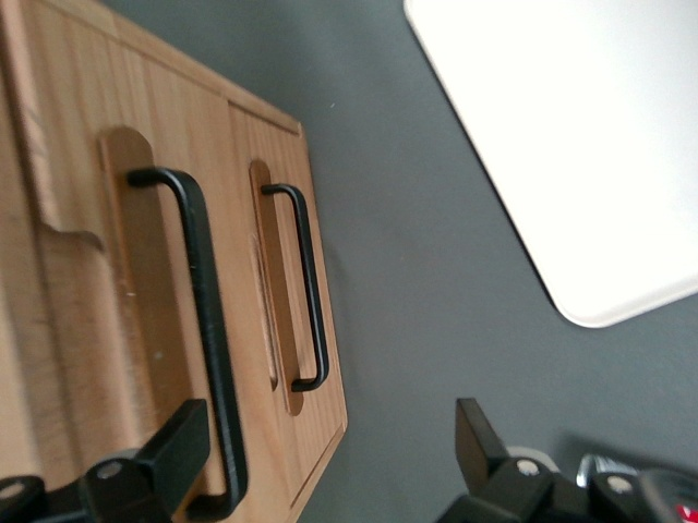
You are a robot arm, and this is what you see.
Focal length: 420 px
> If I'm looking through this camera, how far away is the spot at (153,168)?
200 millimeters
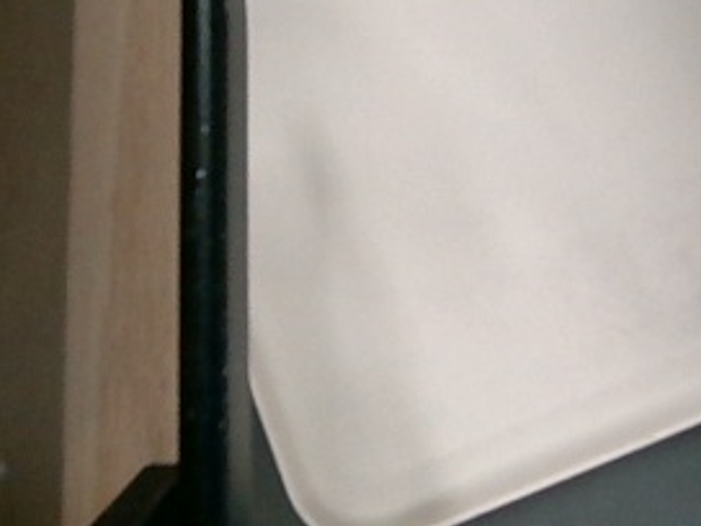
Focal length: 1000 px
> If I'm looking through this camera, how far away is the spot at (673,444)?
386 millimeters
